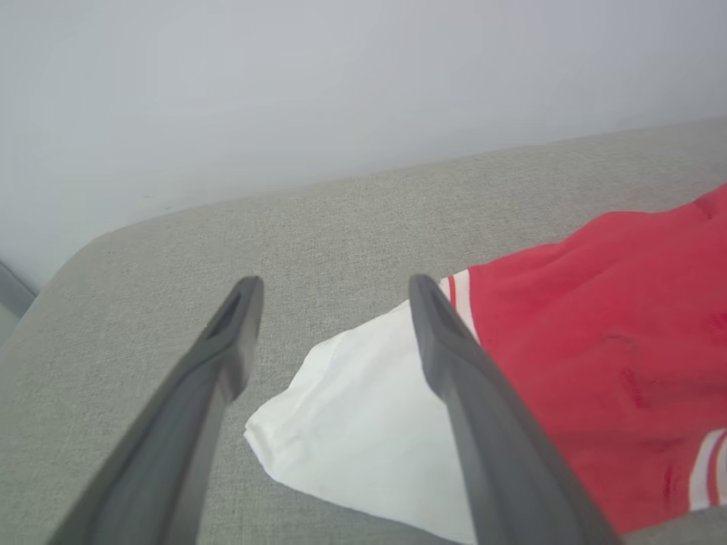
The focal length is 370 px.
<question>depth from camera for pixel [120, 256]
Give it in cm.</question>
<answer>36.9 cm.</answer>
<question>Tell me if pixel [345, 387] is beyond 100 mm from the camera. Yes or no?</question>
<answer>Yes.</answer>
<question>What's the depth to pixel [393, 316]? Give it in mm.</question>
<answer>237 mm.</answer>
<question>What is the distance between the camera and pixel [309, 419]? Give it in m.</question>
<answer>0.208 m.</answer>
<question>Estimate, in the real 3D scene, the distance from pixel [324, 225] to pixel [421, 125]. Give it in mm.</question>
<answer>300 mm.</answer>
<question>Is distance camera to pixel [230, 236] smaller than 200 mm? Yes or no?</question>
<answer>No.</answer>
